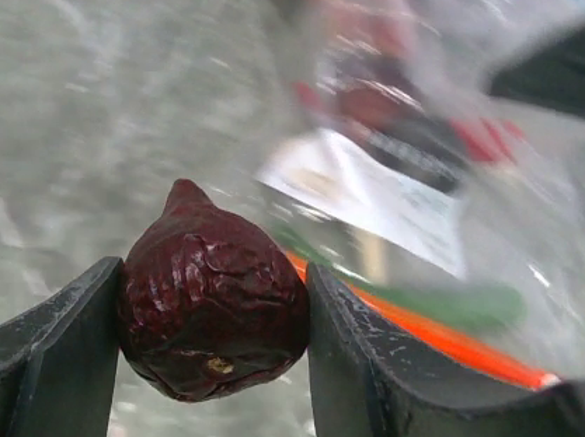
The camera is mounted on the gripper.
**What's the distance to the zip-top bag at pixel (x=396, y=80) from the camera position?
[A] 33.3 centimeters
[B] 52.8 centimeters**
[A] 33.3 centimeters

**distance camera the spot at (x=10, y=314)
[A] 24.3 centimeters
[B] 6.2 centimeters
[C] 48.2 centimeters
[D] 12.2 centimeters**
[A] 24.3 centimeters

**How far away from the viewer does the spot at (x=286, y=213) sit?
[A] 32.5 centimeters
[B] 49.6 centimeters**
[A] 32.5 centimeters

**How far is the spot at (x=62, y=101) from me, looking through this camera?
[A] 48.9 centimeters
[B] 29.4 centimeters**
[B] 29.4 centimeters

